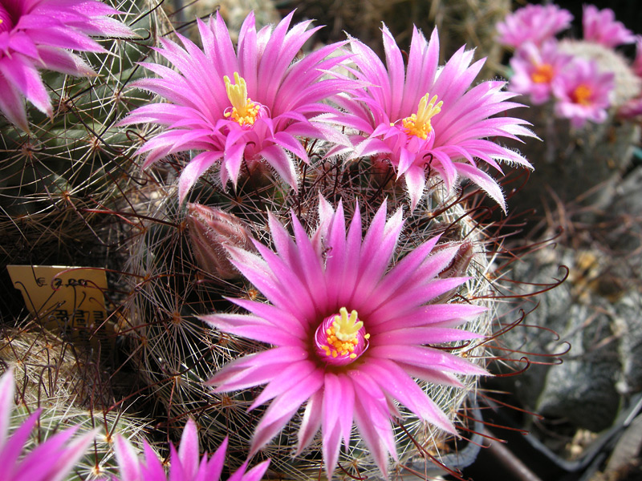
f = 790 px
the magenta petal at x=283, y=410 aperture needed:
4 mm.
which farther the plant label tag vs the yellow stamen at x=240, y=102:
The plant label tag.
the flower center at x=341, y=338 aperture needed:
10 mm.
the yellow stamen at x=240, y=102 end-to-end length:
11 mm.
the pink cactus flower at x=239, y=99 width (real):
46 mm.
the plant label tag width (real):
16 mm.
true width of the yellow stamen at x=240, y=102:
6 mm.
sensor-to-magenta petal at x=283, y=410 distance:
128 mm.
